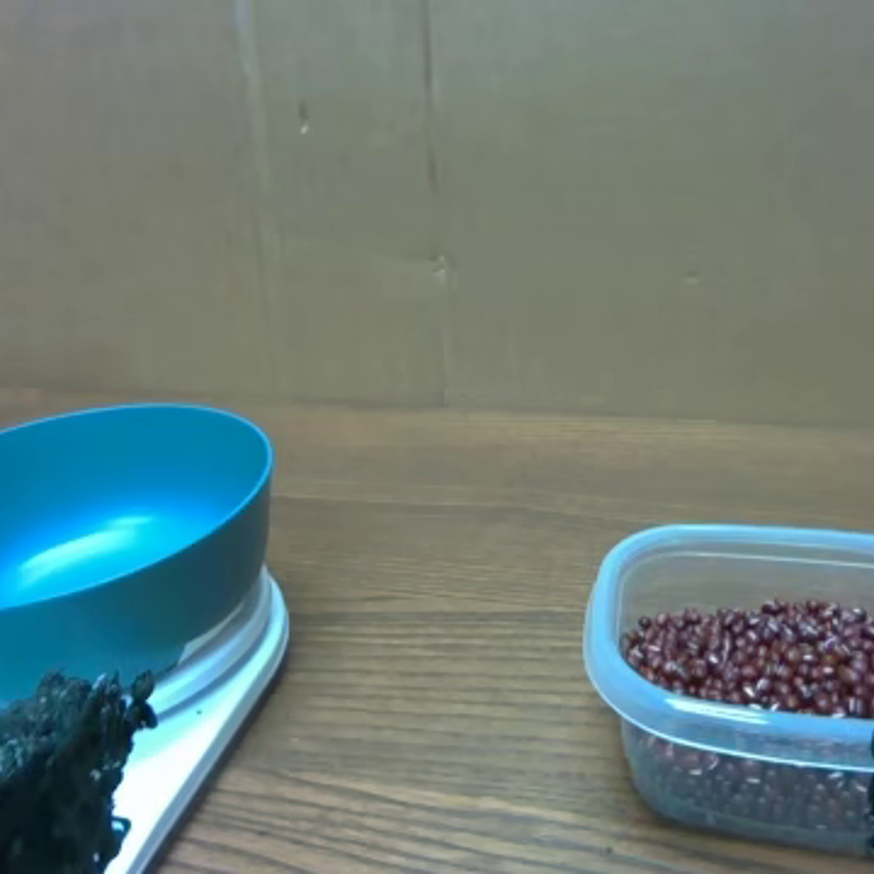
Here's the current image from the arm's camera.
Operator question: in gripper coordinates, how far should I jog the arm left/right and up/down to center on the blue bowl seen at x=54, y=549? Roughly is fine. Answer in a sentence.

The in-plane displacement from the gripper axis to the blue bowl seen at x=54, y=549 amounts to 23 cm to the left and 14 cm down.

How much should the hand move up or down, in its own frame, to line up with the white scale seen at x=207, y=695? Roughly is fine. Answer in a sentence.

The up/down offset of the white scale seen at x=207, y=695 from the tool axis, in the end effector's frame, is 16 cm down.

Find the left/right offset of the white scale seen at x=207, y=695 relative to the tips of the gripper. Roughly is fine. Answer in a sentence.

In the left-right direction, the white scale seen at x=207, y=695 is displaced from the claw by 13 cm to the left.

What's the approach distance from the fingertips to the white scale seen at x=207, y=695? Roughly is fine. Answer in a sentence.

Along where the gripper points, the separation between its tips and the white scale seen at x=207, y=695 is 17 cm.

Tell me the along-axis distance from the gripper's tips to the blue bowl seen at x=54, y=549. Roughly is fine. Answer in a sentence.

Measured along the approach axis, the fingertips are short of the blue bowl seen at x=54, y=549 by 25 cm.

